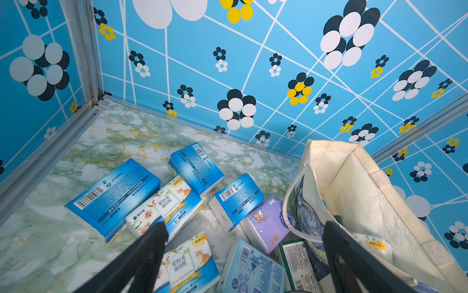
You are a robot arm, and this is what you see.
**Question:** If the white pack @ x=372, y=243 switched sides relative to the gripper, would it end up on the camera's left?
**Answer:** Yes.

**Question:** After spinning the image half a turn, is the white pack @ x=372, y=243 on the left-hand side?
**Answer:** Yes.

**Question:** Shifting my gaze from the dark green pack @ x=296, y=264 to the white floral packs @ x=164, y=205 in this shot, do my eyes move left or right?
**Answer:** Left.

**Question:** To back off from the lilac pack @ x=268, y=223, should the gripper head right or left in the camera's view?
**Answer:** Left.

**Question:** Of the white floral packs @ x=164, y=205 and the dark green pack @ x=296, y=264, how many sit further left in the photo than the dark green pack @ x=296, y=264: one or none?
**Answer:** One.

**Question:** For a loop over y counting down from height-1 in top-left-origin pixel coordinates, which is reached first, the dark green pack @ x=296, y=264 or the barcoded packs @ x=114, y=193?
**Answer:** The dark green pack.

